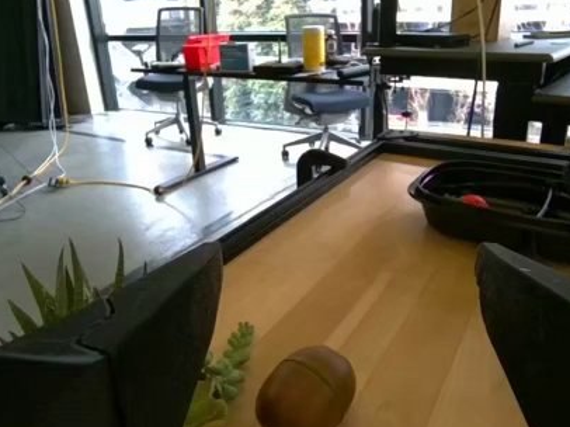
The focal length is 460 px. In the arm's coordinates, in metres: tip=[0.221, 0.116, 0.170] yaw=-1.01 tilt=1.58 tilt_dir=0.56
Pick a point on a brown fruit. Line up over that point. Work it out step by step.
Brown fruit: at (303, 399)
Spot straight below the gripper: below the image
Offset right in the image ~ -0.016 m
Offset up in the image ~ 0.103 m
Image right, in the arm's axes = (cos(yaw), sin(yaw)) = (cos(-1.01), sin(-1.01)) = (0.532, -0.847)
Image up, in the arm's axes = (-sin(yaw), cos(yaw)) = (0.847, 0.532)
Move = offset right * image right + offset up * image up = -0.016 * (0.532, -0.847) + 0.103 * (0.847, 0.532) = (0.079, 0.068) m
Target = tip + move = (0.221, 0.116) + (0.079, 0.068) = (0.300, 0.184) m
Length of the move = sqrt(0.079**2 + 0.068**2) = 0.104 m
Already lined up (within 0.02 m)? 0.104 >= 0.02, so no
